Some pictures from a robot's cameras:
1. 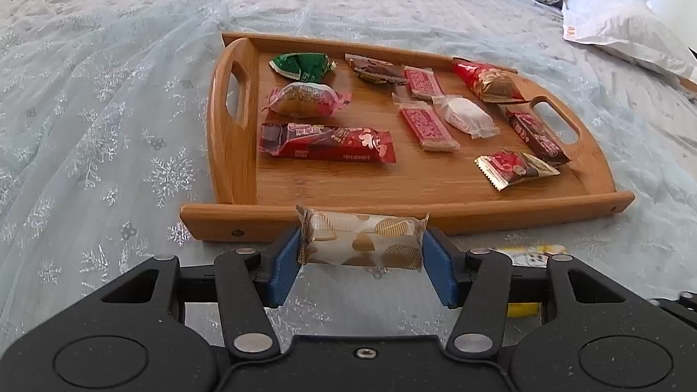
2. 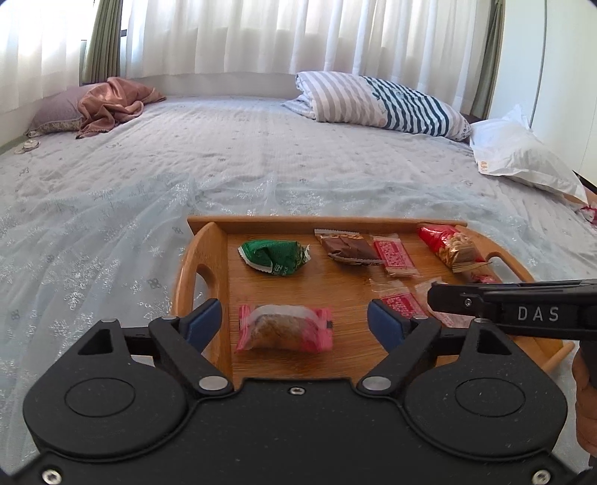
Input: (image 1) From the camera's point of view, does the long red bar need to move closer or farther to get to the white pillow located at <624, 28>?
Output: farther
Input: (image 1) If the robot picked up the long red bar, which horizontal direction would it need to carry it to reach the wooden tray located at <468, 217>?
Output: right
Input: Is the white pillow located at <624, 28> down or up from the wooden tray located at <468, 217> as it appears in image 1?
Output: up
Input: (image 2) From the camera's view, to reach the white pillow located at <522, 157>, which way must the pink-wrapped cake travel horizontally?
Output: right
